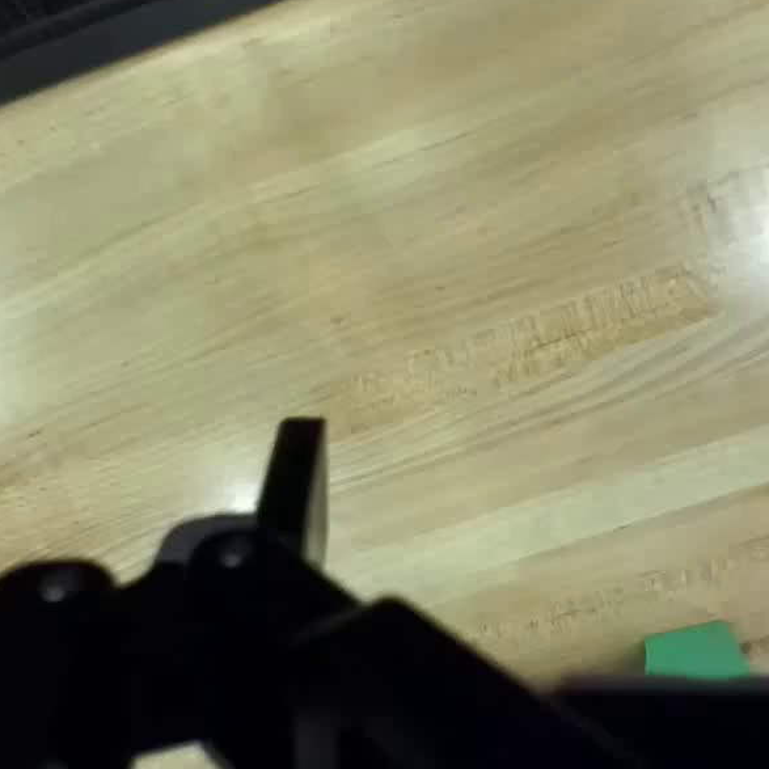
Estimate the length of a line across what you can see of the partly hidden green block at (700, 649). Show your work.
Physical size ≈ 4.0 cm
Edge pixels: (643, 649), (743, 649)
Size in pixels = 743 - 643 = 100 px
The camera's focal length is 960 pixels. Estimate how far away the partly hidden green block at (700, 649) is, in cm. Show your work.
Depth = focal length · physical size / size in pixels = 960 · 4.0 / 100 = 38.4 cm
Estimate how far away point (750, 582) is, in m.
0.408
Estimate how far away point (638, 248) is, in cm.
34.7
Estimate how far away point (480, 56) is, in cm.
31.8
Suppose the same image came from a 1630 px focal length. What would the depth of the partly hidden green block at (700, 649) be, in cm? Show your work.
Depth = focal length · physical size / size in pixels = 1630 · 4.0 / 100 = 65.2 cm
